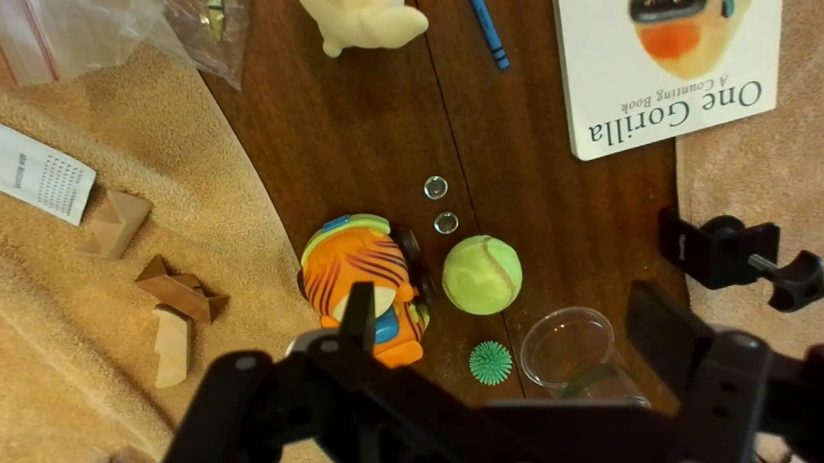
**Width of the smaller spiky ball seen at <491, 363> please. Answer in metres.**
0.038 m.

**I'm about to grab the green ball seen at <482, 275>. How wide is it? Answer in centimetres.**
6.1 cm.

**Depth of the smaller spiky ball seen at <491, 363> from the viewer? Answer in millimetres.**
420 mm.

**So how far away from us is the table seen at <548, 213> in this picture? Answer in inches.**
15.8 in.

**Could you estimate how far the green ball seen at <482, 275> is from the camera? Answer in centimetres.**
34.9 cm.

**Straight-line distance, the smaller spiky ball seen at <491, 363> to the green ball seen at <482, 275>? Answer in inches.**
4.4 in.

